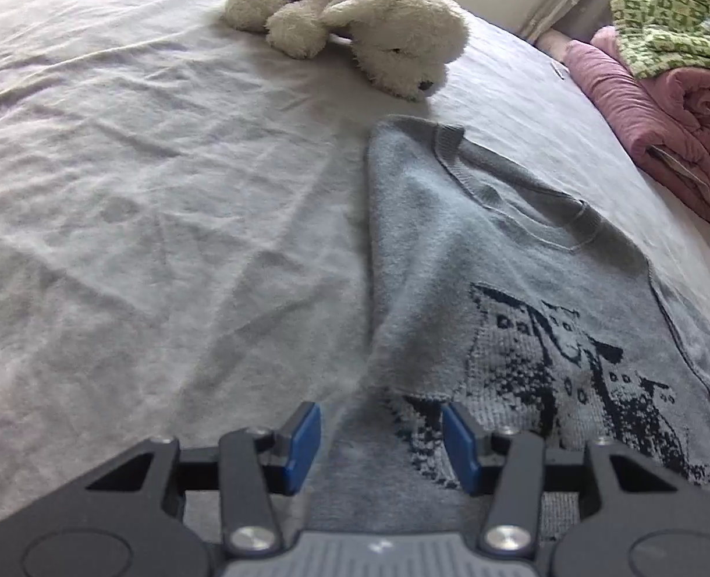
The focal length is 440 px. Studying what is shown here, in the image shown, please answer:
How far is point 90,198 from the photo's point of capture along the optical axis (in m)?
0.195

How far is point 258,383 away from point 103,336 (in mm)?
68

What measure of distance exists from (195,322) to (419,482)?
0.116 m

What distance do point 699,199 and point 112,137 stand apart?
42.80 inches

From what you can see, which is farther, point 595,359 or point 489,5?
point 489,5

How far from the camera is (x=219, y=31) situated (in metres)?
0.379

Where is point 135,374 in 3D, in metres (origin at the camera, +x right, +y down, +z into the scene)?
(-0.086, 0.033, 0.153)

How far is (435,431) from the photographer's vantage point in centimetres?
18.5

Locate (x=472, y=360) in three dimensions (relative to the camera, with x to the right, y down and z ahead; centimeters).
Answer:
(6.1, 3.7, 22.0)

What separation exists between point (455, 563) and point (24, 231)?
0.222 metres

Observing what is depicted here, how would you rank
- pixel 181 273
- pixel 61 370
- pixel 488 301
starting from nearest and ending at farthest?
pixel 61 370 → pixel 181 273 → pixel 488 301

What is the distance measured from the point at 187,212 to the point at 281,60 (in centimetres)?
24.2

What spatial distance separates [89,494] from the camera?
6.5 cm

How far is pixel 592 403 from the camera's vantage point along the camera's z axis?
23.7 cm

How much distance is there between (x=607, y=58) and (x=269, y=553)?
127.1cm

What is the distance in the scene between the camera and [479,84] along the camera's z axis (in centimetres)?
57.8

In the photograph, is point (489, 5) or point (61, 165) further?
point (489, 5)

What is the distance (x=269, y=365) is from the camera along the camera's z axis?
17.9 centimetres

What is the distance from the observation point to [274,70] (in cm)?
35.6

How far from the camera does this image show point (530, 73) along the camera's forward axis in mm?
828

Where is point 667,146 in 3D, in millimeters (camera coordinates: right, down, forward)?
(650, -310, 705)

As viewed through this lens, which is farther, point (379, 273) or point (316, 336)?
point (379, 273)

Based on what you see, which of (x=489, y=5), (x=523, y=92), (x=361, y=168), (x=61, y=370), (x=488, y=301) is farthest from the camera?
(x=489, y=5)
